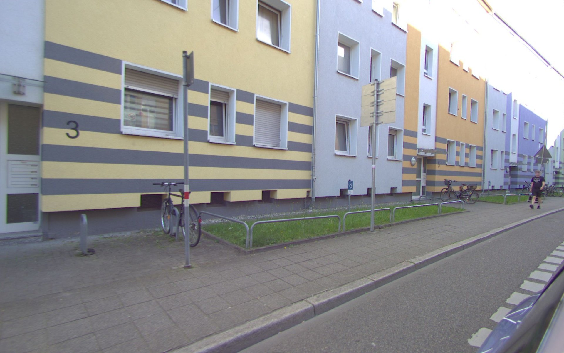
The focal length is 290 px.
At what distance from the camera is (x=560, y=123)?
31.1 metres

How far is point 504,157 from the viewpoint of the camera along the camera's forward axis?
22.2 metres

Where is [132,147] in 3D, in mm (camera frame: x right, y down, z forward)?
(-2922, -493, 5852)

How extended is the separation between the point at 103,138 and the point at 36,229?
1.89 m

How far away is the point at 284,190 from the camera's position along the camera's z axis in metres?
8.65

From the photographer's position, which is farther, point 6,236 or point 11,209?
point 11,209

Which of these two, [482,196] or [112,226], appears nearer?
[112,226]

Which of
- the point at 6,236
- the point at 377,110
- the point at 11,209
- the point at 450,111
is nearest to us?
the point at 6,236

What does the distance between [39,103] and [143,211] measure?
2.56m

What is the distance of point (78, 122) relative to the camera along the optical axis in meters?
5.17

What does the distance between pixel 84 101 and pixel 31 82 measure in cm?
74

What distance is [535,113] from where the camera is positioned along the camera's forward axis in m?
26.0

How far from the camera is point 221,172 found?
7.20 metres

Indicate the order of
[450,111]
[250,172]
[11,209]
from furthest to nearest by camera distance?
[450,111], [250,172], [11,209]

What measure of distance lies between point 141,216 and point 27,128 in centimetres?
245

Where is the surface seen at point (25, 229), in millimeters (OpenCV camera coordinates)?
(-4407, 947, 5093)

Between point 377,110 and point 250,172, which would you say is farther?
point 250,172

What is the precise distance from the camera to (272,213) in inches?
329

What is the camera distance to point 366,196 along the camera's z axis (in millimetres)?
11645

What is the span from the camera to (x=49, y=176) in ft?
16.3

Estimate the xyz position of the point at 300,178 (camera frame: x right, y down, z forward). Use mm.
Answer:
(703, 158, 9073)

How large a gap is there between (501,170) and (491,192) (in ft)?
12.2

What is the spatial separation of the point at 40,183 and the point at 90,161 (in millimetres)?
869
